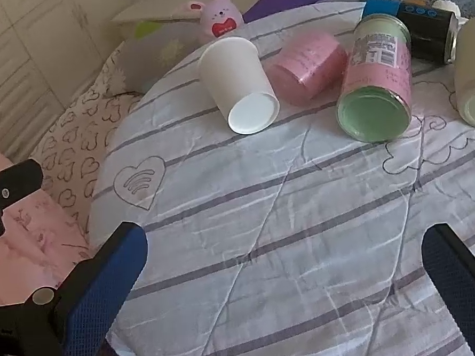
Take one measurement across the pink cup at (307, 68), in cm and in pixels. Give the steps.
True size ≈ 6.4 cm
Opposite edges: (289, 41), (323, 90)
Size in the image = √((323 - 289)² + (90 - 41)²) = 60 px
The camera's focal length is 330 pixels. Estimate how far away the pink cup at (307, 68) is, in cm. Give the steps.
Depth = focal length × true size / size in the image = 330 × 6.4 / 60 = 35.2 cm
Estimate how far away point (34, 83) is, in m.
1.43
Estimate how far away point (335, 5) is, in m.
0.51
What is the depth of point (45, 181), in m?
0.99
